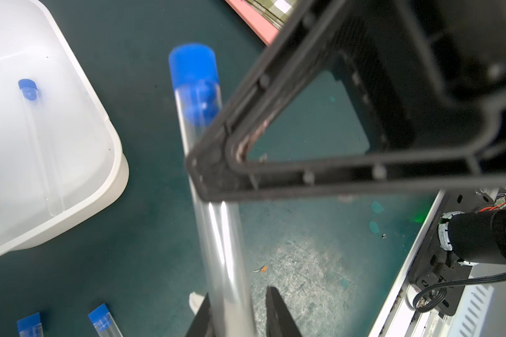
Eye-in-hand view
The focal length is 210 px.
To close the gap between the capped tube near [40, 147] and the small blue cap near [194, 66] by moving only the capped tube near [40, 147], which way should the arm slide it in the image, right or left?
right

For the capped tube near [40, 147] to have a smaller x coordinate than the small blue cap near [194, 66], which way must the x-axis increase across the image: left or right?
right

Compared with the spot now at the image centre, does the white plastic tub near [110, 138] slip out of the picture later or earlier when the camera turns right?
earlier

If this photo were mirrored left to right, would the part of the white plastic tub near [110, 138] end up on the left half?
no

